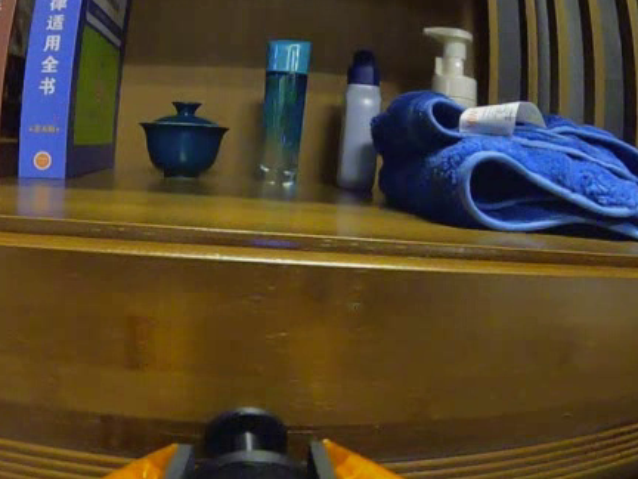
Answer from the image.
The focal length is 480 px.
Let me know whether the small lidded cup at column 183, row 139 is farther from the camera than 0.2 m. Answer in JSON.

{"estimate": true}

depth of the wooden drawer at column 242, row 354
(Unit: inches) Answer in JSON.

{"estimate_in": 5.7}

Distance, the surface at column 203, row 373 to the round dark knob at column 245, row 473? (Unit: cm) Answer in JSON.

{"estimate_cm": 4.0}

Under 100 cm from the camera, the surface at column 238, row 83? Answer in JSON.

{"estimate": true}

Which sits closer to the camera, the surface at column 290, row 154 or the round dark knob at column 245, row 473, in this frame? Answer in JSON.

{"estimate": "round dark knob at column 245, row 473"}

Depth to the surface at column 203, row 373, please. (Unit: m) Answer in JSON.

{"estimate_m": 0.142}

